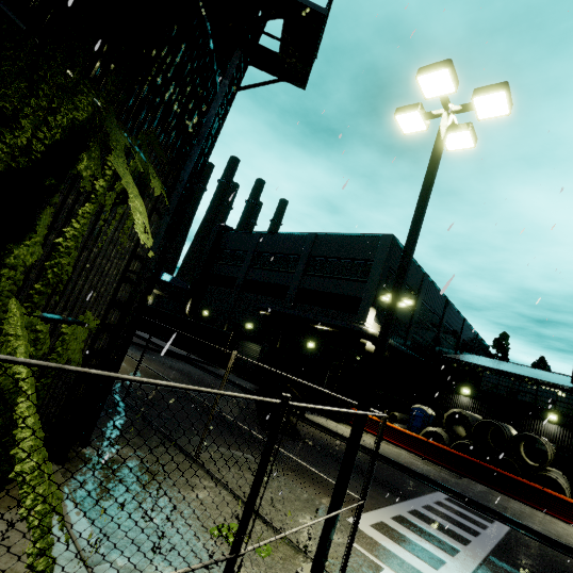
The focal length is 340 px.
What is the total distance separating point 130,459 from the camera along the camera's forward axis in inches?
329

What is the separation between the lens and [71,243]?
5.29 meters

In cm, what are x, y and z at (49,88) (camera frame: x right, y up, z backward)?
(-286, 239, -433)

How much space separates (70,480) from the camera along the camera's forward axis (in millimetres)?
6695

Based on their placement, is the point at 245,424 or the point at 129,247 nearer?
the point at 129,247

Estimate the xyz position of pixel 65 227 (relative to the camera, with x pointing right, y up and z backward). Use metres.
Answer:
(-3.23, 0.86, -5.20)

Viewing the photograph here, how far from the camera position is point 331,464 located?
13.8m

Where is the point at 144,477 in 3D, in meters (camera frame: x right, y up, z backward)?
(-3.14, -4.27, -7.69)

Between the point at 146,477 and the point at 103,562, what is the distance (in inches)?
124

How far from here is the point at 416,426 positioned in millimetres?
26149

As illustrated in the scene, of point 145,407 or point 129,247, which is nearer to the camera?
point 129,247

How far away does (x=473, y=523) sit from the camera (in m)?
12.1

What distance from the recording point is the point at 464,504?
1422cm

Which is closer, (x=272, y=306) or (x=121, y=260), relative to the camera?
(x=121, y=260)

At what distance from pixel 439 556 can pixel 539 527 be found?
853 cm

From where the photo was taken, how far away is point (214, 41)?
7.53m

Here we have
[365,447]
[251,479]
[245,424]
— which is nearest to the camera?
[251,479]

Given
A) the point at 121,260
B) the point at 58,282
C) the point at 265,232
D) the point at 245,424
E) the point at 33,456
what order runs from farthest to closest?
the point at 265,232
the point at 245,424
the point at 121,260
the point at 58,282
the point at 33,456

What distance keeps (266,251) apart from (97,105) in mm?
31656

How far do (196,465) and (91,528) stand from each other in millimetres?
4106

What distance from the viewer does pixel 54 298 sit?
5.41 m

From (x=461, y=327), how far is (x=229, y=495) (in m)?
43.2

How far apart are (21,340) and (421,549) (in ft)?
33.6
